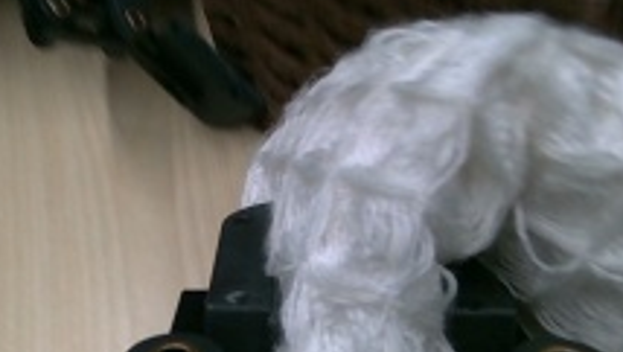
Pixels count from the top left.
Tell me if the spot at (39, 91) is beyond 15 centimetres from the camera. yep
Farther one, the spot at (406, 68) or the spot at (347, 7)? The spot at (347, 7), I'd say.
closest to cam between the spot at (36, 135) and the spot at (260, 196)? The spot at (260, 196) sits closer.
